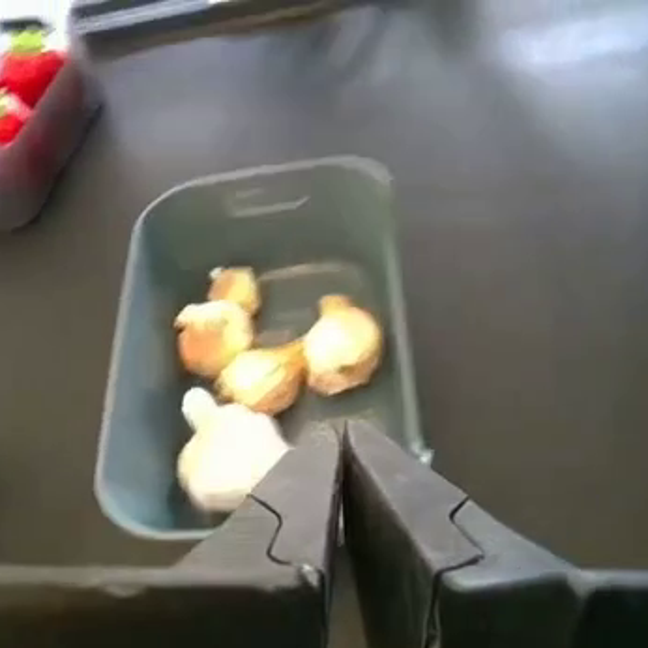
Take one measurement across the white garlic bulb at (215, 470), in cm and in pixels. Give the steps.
Real size: about 5.4 cm
Edges: (200, 508), (242, 408)
Size in pixels = sqrt((242 - 200)^2 + (508 - 408)^2) = 108 px
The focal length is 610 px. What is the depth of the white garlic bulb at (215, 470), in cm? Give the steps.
Distance = focal length * real size / size in pixels = 610 * 5.4 / 108 = 30.5 cm
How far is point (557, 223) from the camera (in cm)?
38.1
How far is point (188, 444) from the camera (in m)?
0.32
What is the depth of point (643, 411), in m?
0.31
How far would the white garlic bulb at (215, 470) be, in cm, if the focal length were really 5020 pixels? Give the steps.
Distance = focal length * real size / size in pixels = 5020 * 5.4 / 108 = 251.0 cm
